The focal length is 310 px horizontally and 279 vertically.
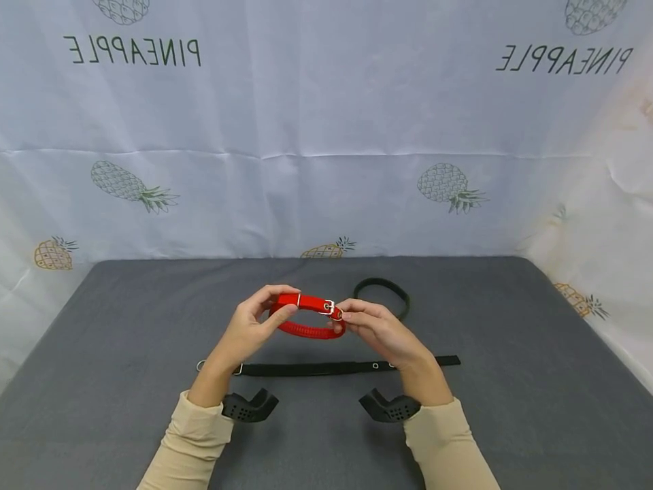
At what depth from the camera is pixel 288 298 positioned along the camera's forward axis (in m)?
0.396

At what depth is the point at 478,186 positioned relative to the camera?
63.9 cm

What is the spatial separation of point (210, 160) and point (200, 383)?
0.395m

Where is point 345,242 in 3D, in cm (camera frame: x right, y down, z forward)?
(4.2, -0.6, 70.2)

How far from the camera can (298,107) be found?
479 mm

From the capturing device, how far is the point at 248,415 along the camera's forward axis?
0.355 m

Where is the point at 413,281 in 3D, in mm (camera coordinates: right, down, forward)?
(183, 85, 683)

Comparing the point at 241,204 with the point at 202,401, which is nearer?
the point at 202,401

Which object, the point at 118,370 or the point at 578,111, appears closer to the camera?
the point at 118,370

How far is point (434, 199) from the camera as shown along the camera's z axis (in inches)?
25.57

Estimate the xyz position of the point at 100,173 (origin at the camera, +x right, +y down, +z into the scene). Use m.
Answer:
(-0.409, -0.143, 0.532)

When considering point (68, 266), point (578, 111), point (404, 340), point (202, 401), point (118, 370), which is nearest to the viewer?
point (202, 401)

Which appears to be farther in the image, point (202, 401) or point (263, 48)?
point (263, 48)

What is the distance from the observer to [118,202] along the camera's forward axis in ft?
1.886

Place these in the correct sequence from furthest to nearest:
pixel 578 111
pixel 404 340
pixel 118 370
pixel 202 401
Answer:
pixel 578 111, pixel 118 370, pixel 404 340, pixel 202 401

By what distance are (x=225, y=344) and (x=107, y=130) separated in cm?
43.5

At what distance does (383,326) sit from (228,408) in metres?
0.212

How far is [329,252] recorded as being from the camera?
0.720 metres

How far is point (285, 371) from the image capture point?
50.4 cm

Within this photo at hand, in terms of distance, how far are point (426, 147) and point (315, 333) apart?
402 mm

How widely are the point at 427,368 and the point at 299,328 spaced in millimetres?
178

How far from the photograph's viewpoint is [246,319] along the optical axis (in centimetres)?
37.2

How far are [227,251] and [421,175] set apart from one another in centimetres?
44.6
